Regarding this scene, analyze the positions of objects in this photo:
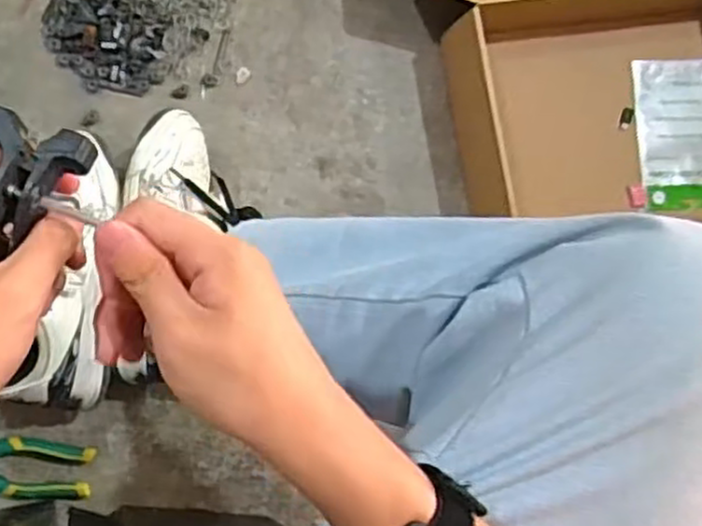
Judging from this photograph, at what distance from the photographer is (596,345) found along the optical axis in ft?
1.270

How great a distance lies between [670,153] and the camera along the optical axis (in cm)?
98.9

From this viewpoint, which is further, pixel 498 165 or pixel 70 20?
pixel 498 165

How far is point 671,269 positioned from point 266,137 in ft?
1.721

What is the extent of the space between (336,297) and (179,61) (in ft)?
1.291

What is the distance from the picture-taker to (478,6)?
81.4cm

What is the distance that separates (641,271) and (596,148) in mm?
607

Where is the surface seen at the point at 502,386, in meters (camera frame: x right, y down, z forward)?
(0.072, 0.062, 0.397)

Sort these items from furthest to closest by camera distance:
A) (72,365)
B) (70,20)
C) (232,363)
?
(70,20) > (72,365) > (232,363)

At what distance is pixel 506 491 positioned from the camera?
1.231 feet

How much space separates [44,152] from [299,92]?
0.585 meters

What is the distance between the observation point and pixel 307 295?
1.851ft

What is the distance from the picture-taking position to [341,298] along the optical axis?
537 millimetres

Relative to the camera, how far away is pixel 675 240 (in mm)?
406

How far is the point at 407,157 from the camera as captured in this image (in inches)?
34.98

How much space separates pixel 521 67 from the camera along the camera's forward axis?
90.6 centimetres

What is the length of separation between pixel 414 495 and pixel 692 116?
0.827m

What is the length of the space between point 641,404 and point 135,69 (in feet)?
1.987

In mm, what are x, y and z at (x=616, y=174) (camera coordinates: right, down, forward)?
(305, -105, 970)

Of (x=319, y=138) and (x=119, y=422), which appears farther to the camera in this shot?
(x=319, y=138)

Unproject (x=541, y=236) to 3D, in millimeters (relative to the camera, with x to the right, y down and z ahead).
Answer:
(104, -15, 454)

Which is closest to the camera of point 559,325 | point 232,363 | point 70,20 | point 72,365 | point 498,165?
point 232,363
